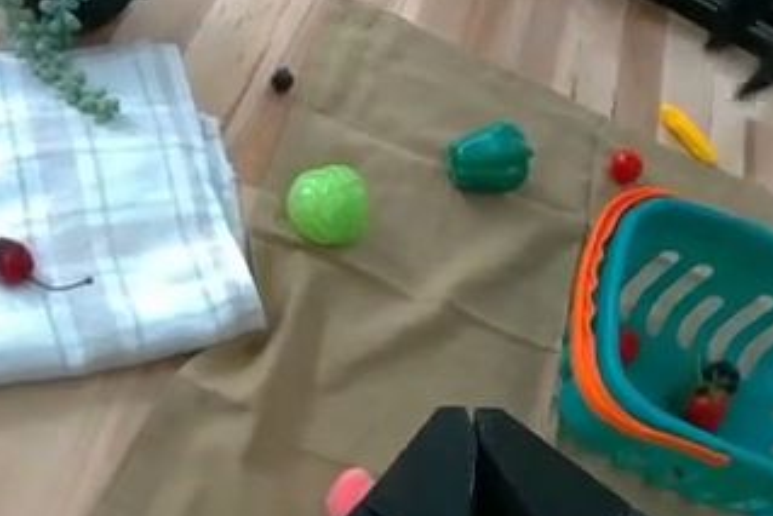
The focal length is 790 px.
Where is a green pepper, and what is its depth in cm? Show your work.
Position in the image: (485, 156)
Edge pixels: (452, 177), (529, 146)
Size in the image = sqrt((529 - 452)^2 + (177 - 146)^2) = 83 px
Real size: about 5.5 cm
Depth = focal length * real size / size in the image = 790 * 5.5 / 83 = 52.3 cm
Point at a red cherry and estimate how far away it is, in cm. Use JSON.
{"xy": [626, 158], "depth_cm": 59.9}
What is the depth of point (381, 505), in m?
0.075
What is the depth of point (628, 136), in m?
0.634
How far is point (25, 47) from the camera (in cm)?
44.9
